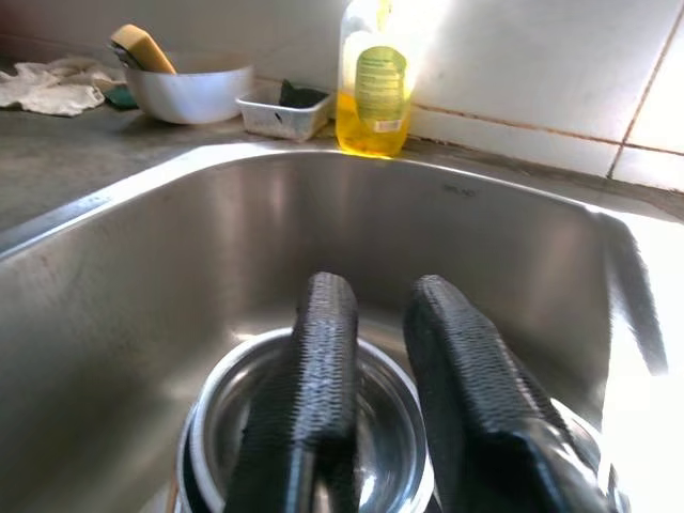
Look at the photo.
depth of the top bowl near (381, 433):
32.3 centimeters
nearer the camera, the point at (298, 19) or the point at (119, 361):
The point at (119, 361)
distance from camera to the point at (173, 214):
34.6 centimeters
